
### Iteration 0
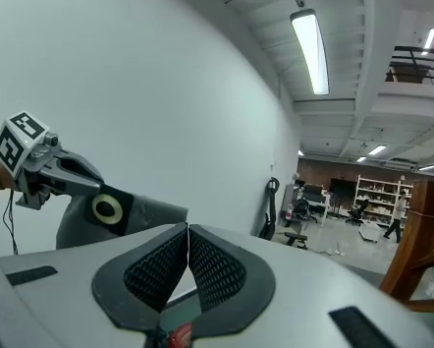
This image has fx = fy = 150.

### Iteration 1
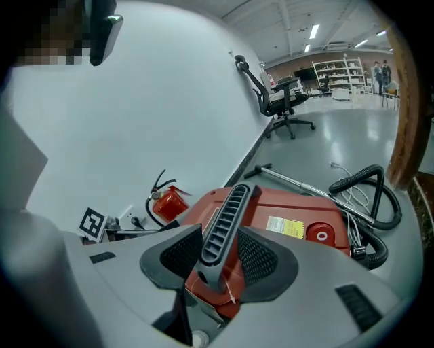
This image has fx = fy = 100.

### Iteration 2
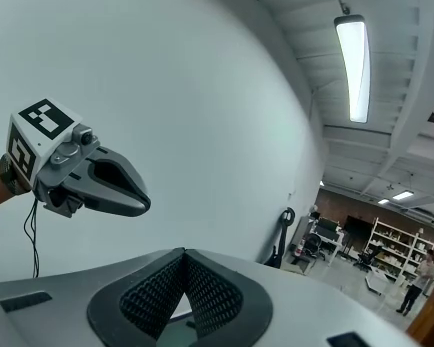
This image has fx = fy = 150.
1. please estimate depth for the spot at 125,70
0.39 metres
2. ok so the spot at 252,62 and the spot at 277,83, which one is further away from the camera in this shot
the spot at 277,83
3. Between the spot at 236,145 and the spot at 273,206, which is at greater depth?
the spot at 273,206
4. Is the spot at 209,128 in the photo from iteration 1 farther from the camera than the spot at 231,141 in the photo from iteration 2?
no
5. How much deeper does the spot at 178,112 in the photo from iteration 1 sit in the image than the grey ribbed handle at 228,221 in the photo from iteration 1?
0.41 metres
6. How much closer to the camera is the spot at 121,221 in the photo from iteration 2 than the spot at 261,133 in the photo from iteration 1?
0.80 metres
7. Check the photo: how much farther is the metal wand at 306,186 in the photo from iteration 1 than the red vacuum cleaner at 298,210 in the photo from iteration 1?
0.34 metres
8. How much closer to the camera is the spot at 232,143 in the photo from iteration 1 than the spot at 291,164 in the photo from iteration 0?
1.87 metres
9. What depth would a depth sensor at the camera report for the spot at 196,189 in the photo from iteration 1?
0.61 metres
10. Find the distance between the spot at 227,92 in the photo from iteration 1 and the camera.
0.81 metres
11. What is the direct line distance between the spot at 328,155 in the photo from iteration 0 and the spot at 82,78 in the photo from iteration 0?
7.16 metres
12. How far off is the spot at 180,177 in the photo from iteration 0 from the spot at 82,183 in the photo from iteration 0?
0.63 metres
